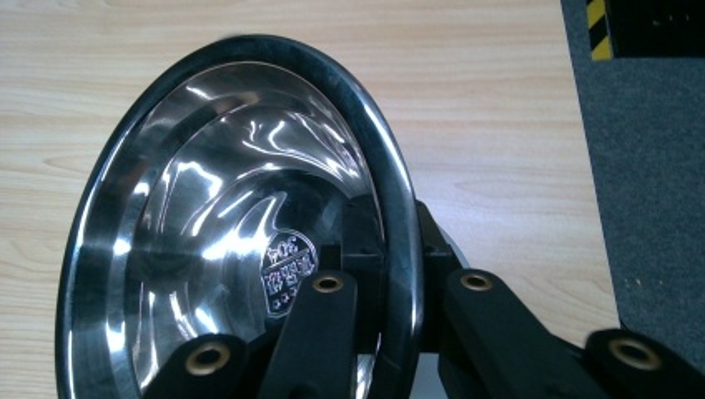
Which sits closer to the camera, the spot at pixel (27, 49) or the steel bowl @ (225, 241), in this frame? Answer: The steel bowl @ (225, 241), it seems.
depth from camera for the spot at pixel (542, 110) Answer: I'd say 23.7 cm.
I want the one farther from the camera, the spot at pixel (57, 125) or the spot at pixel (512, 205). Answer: The spot at pixel (57, 125) sits farther back.
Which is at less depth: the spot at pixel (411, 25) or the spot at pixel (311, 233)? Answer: The spot at pixel (311, 233) is nearer.
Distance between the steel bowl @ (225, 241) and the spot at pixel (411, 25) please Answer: Somewhere around 21.5 cm.
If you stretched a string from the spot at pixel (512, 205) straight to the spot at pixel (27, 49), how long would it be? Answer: I get 41.9 cm.
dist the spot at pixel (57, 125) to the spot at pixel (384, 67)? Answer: Looks like 25.7 cm.
